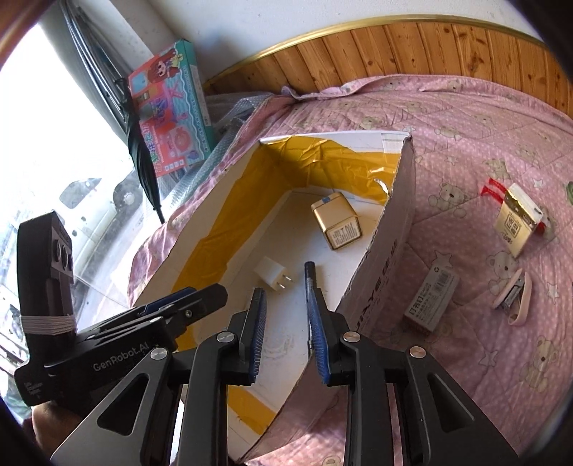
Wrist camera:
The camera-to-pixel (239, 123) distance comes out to six hundred fifty-five millimetres.
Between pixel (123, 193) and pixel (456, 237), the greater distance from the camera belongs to pixel (123, 193).
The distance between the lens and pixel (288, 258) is three hundred eleven millimetres.
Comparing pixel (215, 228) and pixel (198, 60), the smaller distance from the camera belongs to pixel (215, 228).
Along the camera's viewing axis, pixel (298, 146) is two hundred eighty-seven millimetres out.
